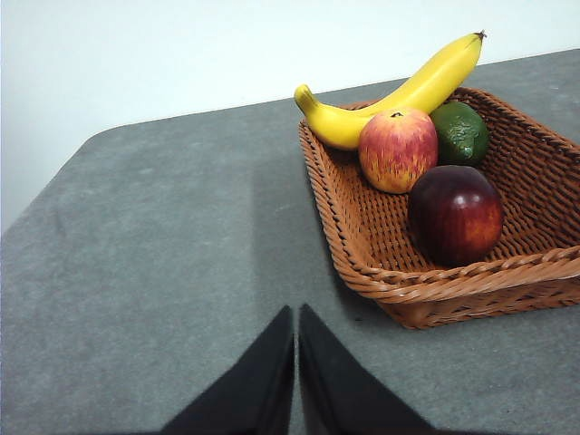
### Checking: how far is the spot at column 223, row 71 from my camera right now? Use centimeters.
67.4 centimeters

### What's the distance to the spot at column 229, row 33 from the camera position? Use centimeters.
64.5 centimeters

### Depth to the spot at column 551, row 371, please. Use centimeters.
22.5 centimeters

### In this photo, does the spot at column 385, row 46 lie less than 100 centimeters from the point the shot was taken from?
Yes

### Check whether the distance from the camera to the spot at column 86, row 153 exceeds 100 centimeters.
No

